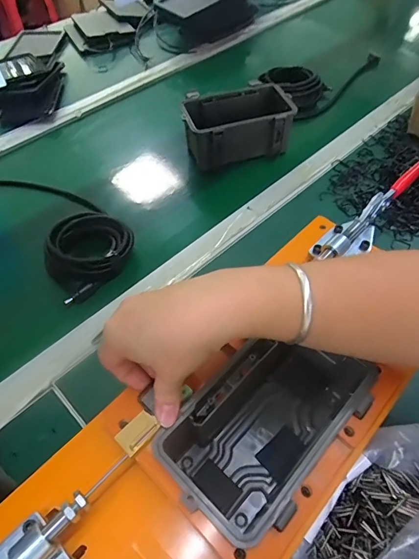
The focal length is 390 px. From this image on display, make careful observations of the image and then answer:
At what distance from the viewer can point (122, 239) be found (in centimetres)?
52.8

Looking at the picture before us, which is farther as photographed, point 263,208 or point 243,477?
point 263,208

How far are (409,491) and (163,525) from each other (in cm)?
19.7

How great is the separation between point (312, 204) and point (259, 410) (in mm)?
343

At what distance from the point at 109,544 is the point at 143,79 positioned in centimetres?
81.3

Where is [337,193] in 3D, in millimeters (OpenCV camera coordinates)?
(196, -133, 601)

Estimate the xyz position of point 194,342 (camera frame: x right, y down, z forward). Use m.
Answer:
(-0.010, 0.040, 0.251)

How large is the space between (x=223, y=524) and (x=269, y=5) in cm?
114.2

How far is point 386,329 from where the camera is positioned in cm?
26.0

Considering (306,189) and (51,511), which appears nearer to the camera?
(51,511)

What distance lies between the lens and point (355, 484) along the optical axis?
1.048ft

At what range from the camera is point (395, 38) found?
1.397m

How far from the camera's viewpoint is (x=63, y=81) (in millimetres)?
850

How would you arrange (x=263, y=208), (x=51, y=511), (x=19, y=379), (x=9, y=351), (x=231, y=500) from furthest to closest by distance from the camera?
1. (x=9, y=351)
2. (x=263, y=208)
3. (x=19, y=379)
4. (x=231, y=500)
5. (x=51, y=511)

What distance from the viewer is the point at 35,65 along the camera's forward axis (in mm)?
820

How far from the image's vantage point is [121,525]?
0.945ft

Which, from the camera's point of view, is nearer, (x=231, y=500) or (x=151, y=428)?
(x=151, y=428)

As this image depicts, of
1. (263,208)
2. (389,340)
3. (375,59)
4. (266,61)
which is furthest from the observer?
(266,61)

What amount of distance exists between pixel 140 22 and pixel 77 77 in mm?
220

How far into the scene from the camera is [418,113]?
64.2cm

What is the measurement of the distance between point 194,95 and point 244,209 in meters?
0.211

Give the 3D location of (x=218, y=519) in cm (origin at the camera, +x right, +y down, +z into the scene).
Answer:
(0.6, 16.1, 26.2)

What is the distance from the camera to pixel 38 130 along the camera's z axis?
0.732m
